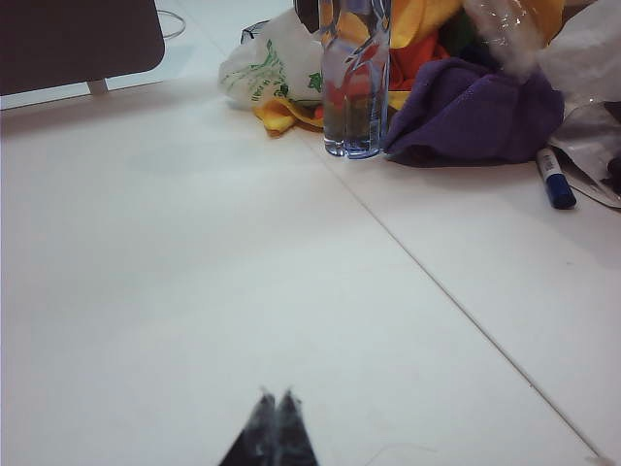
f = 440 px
Operator: What is the depth value of pixel (348,407)? Round it. Use a full sentence.
Robot: Measured from the camera, pixel (348,407) is 0.22 m away.
Operator: quick q: pixel (480,235) under 0.5 m from the cam?
Robot: Yes
Operator: Distance from pixel (78,369) to pixel (480,235)? Round it. Tell me briefly.
Robot: Straight-line distance, pixel (480,235) to pixel (78,369): 0.28 m.
